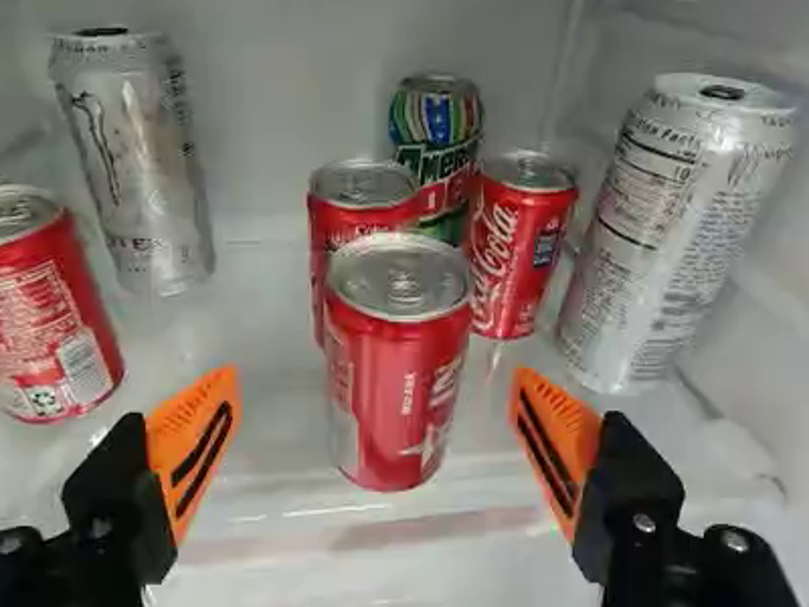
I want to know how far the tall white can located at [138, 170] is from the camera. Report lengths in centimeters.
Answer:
26.5 centimeters
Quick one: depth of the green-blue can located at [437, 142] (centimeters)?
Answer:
32.3 centimeters
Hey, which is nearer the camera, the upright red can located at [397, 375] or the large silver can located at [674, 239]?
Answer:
the upright red can
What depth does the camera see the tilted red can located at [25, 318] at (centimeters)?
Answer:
20.1 centimeters
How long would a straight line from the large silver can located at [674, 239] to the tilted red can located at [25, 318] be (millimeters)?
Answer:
276 millimeters
